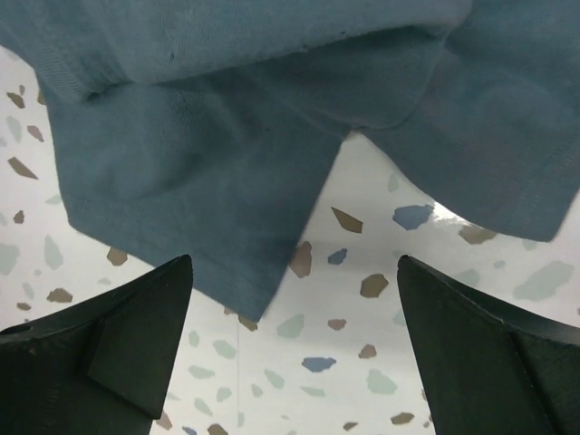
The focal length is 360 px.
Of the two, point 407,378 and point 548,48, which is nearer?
point 548,48

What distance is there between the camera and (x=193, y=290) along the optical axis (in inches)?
8.01

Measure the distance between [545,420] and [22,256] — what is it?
0.866 feet

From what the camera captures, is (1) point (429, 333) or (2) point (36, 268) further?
(2) point (36, 268)

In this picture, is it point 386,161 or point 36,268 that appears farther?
point 36,268

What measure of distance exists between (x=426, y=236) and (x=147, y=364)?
0.426 feet

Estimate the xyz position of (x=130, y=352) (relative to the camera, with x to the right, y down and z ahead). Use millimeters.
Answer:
(-44, 34, 94)

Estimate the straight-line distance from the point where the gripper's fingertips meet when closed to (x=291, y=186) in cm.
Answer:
4.3

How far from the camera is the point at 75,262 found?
0.211 meters

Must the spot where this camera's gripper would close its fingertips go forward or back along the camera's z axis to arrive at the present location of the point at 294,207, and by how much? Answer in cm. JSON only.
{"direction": "forward", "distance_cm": 2.7}

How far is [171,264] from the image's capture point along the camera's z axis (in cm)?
13.0

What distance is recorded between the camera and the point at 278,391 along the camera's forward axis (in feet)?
0.716

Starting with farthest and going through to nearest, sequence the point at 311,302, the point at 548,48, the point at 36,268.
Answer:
the point at 36,268, the point at 311,302, the point at 548,48

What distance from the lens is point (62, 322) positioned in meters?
0.079

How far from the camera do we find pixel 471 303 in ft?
0.302

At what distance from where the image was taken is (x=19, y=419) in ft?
0.200

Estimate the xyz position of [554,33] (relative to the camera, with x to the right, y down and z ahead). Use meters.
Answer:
(0.099, -0.073, 0.135)

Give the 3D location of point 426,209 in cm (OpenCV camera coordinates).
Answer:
(6.0, -0.6, 16.6)

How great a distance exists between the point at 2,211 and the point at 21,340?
0.196 meters

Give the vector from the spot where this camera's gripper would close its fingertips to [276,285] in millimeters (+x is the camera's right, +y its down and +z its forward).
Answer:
(-10, 16, 44)

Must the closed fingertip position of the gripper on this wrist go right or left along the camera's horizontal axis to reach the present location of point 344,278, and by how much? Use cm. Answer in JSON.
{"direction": "right", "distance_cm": 2.6}

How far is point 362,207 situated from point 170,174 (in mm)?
93

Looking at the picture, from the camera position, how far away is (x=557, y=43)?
0.136 metres

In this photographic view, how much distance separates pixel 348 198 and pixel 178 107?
0.282 feet

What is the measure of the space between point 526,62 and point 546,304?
0.369 ft

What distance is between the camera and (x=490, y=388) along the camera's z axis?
78 mm

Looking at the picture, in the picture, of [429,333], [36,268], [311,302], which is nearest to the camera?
[429,333]
